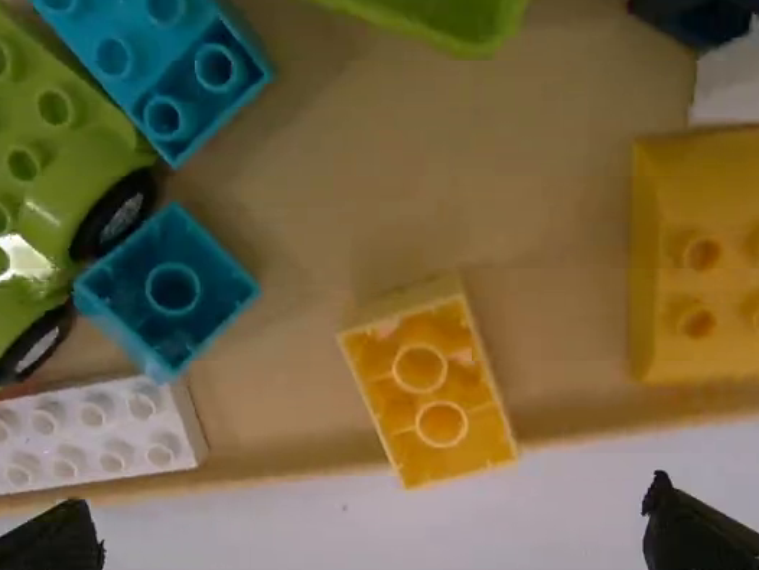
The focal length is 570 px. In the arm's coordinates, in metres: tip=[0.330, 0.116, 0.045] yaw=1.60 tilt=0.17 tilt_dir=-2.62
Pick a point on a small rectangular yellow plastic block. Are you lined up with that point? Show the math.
Small rectangular yellow plastic block: pixel (429, 390)
Spot straight below the gripper: (387, 397)
Gap right in the picture ~ 0.011 m
Gap up in the picture ~ 0.003 m
Picture right, in the arm's axes = (cos(yaw), sin(yaw)) = (cos(1.60), sin(1.60)) = (-0.029, 1.000)
Picture up, in the arm's axes = (-sin(yaw), cos(yaw)) = (-1.000, -0.029)
Move = gap right * picture right + gap up * picture up = 0.011 * (-0.029, 1.000) + 0.003 * (-1.000, -0.029) = (-0.003, 0.011) m
New position = tip + move = (0.330, 0.116) + (-0.003, 0.011) = (0.327, 0.127) m
Distance to move = sqrt((-0.003)**2 + 0.011**2) = 0.011 m
Lined up (within 0.02 m)? 0.011 < 0.02, so yes
